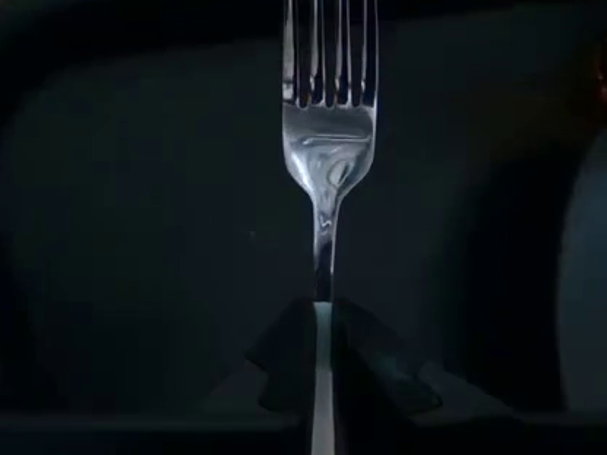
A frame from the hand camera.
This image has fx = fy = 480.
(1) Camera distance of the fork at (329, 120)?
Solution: About 10.8 centimetres
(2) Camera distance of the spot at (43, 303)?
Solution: About 14.4 centimetres
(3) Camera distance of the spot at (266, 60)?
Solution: About 19.4 centimetres
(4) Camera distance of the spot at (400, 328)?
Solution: About 21.7 centimetres
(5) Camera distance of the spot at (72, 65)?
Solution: About 15.4 centimetres
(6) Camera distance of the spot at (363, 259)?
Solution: About 21.0 centimetres
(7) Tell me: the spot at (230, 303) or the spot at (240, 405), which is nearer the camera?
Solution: The spot at (240, 405)
